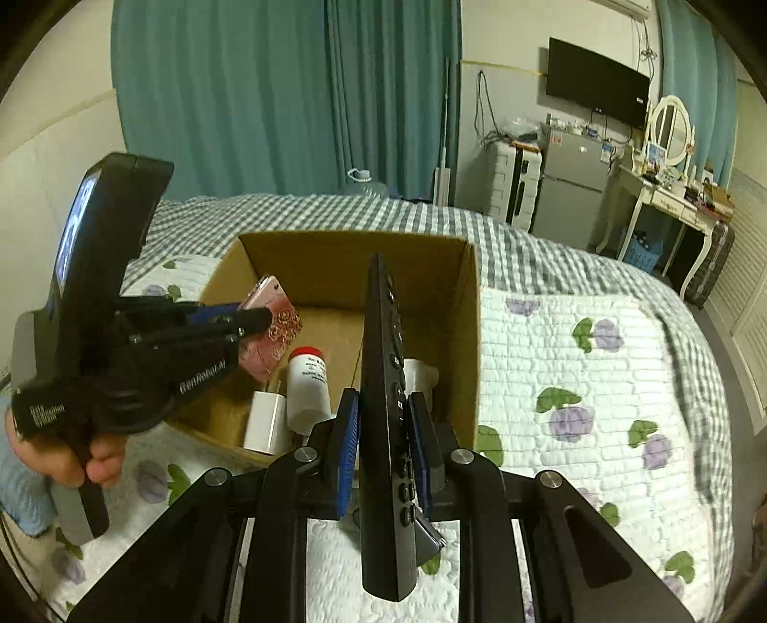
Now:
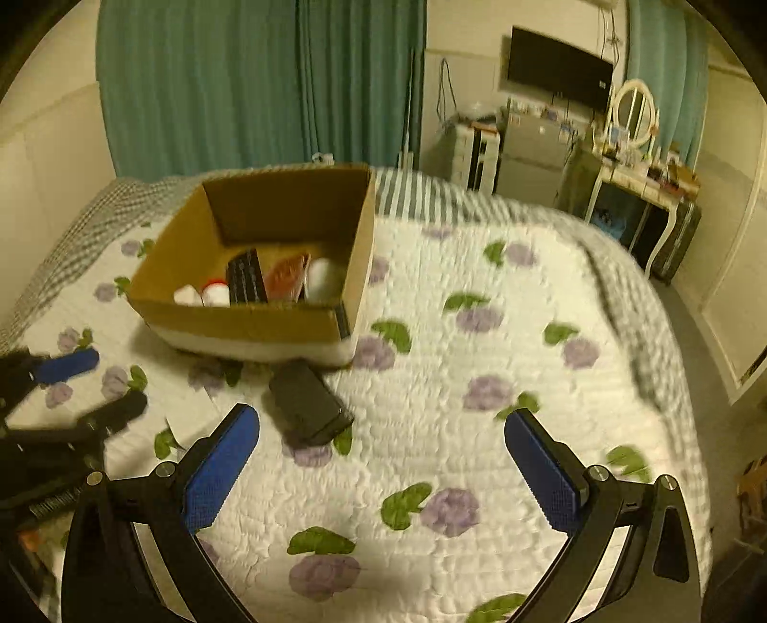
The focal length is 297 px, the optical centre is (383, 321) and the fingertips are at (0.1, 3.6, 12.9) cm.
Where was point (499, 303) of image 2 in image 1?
[590, 400]
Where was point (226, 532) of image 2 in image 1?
out of view
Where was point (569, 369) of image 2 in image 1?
[647, 472]
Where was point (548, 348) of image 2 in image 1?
[631, 449]
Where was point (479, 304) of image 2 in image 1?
[571, 403]
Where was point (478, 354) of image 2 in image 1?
[570, 464]
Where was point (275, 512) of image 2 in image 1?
out of view
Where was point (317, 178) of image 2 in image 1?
[398, 245]
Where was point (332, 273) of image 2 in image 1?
[423, 380]
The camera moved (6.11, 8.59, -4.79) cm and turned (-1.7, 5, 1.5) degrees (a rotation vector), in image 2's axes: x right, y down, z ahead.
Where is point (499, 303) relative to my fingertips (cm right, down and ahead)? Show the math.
Same point in image 1: (590, 400)
Lens distortion: too large to triangulate
Depth ≈ 30.3 cm
Right of the camera ≈ 12.6 cm
Down from the camera ≈ -2.0 cm
Offset = (right, down, depth) − fingertips = (12.6, -2.0, 30.3) − (0.1, 3.6, 12.9) = (12.5, -5.6, 17.4) cm
Between the fingers? no
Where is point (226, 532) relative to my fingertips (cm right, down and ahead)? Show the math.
Same point in image 1: out of view, so can't triangulate
Depth ≈ 16.1 cm
Right of the camera ≈ -12.1 cm
Down from the camera ≈ 16.2 cm
Offset = (right, down, depth) − fingertips = (-12.1, 16.2, 16.1) − (0.1, 3.6, 12.9) = (-12.2, 12.6, 3.2) cm
Between the fingers? no
